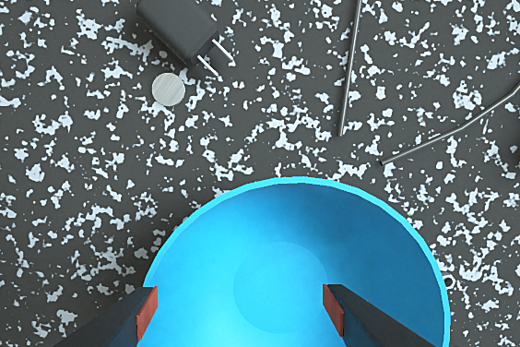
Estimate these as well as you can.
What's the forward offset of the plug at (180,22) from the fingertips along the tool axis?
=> 6.4 cm
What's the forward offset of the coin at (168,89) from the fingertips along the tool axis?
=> 8.6 cm
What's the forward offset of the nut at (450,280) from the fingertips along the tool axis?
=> 8.5 cm
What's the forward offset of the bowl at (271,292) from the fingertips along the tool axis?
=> 8.4 cm
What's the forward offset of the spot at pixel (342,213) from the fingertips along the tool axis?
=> 6.1 cm
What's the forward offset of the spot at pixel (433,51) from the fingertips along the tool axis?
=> 8.8 cm
